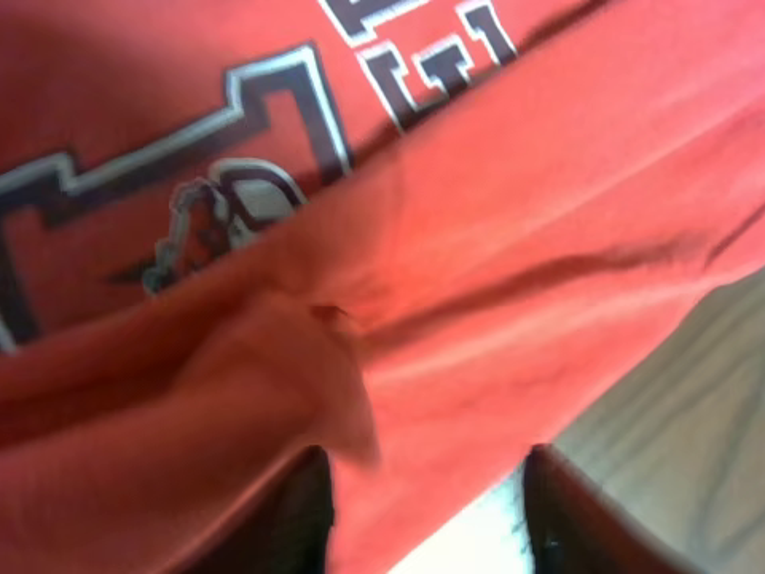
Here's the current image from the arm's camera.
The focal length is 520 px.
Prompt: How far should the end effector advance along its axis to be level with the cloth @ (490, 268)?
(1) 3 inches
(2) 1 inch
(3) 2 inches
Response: (1)

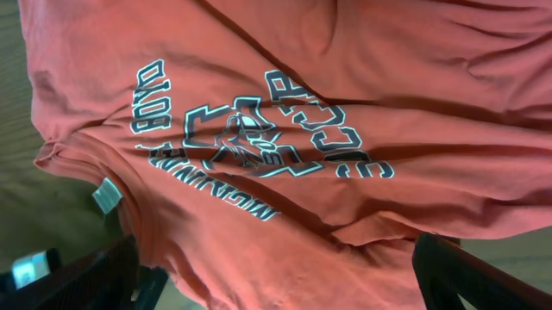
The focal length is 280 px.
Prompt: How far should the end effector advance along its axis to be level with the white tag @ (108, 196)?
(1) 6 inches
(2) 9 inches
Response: (2)

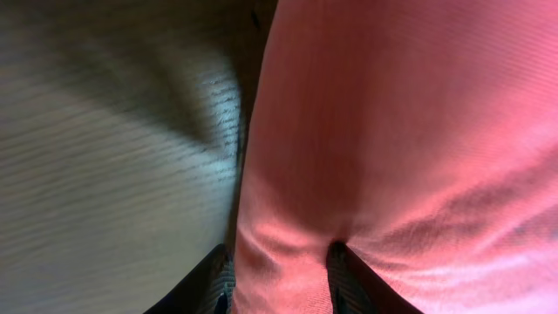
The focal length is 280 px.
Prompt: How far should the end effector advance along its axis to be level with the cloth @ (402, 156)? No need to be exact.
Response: 1 inch.

